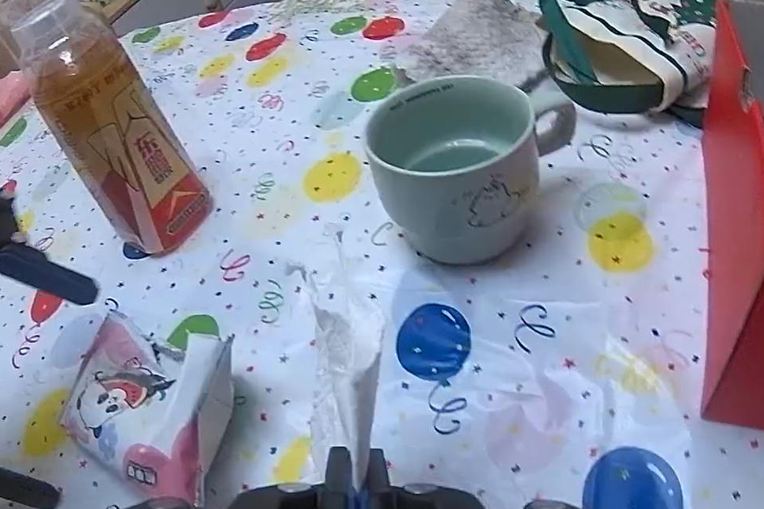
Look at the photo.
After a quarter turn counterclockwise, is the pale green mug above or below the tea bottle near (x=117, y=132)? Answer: Above.
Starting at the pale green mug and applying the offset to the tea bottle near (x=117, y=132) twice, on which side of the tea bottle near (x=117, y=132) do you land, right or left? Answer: Left.
